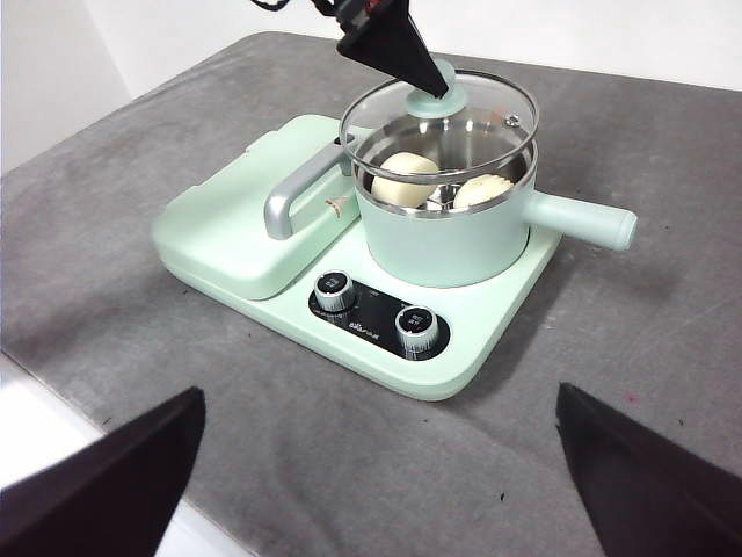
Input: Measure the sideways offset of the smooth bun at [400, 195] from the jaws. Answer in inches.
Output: 0.7 in to the right or so.
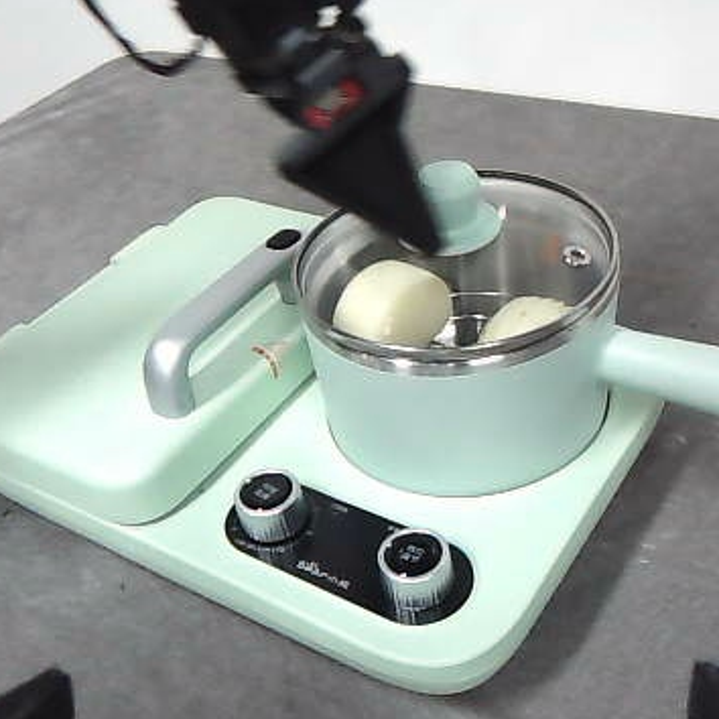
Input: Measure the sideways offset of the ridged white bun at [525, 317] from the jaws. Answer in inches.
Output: 2.7 in to the right or so.
